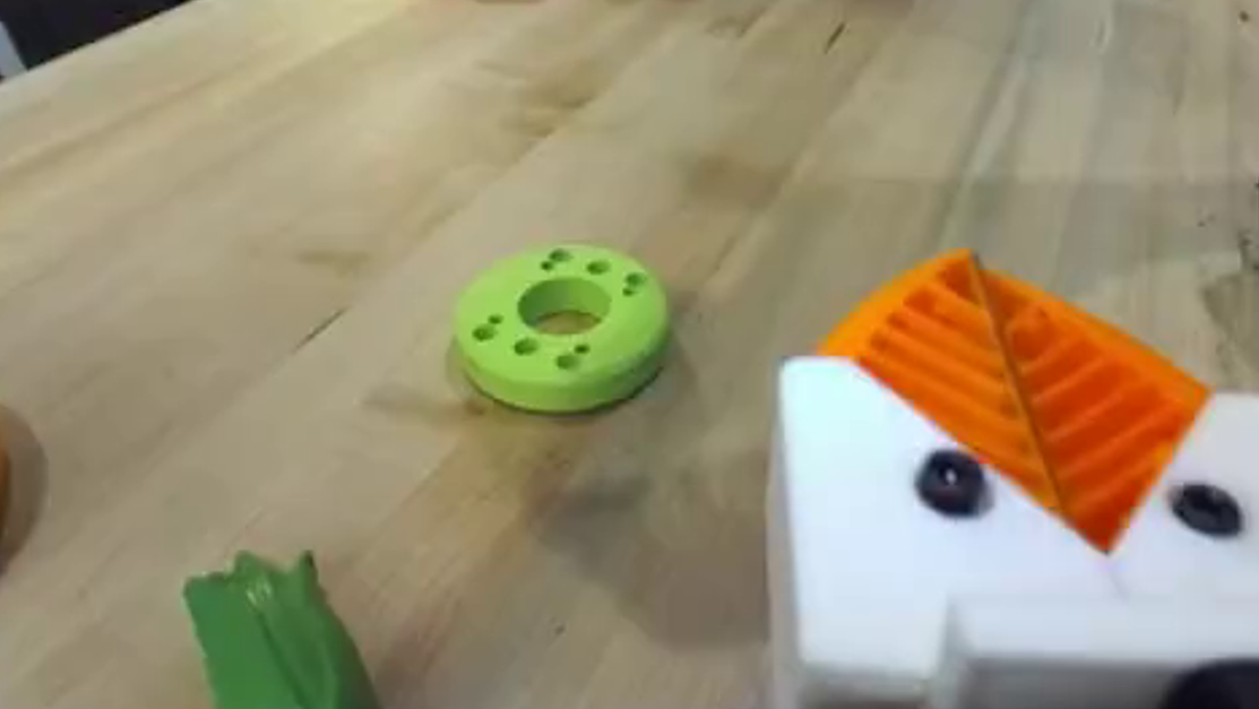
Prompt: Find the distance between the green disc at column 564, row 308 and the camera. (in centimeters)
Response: 42.6 centimeters

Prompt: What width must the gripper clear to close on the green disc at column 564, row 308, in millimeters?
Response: 85 millimeters

